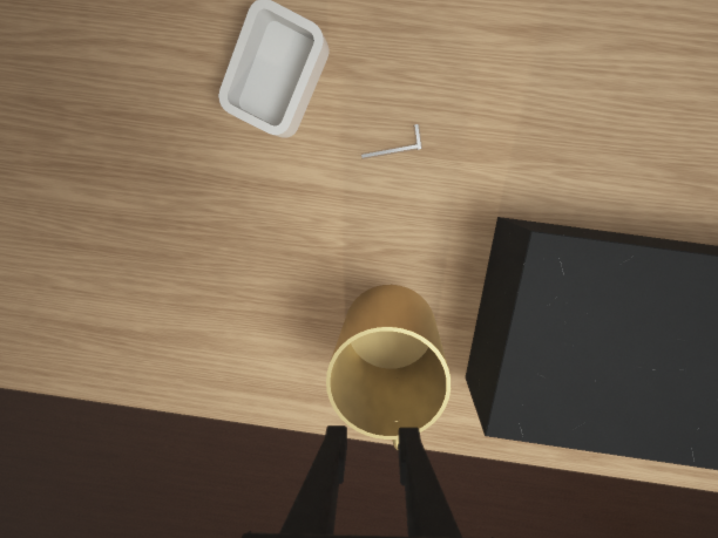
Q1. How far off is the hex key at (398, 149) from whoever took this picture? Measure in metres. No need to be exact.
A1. 0.35

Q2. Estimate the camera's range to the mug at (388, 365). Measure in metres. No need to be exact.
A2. 0.40

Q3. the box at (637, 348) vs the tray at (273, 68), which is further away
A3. tray

